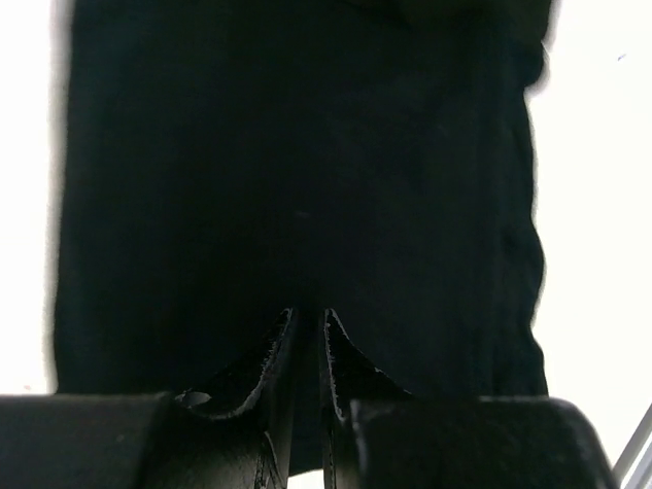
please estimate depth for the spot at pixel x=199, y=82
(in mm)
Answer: 141 mm, roughly.
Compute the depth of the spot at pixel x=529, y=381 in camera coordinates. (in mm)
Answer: Maybe 191 mm.
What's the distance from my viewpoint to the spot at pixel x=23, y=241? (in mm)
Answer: 141 mm.
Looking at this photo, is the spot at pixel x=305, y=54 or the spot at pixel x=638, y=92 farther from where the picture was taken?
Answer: The spot at pixel x=638, y=92 sits farther back.
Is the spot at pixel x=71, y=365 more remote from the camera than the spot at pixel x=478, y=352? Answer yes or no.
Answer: No
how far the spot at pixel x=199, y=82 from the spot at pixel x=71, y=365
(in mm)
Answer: About 114 mm, straight-line.
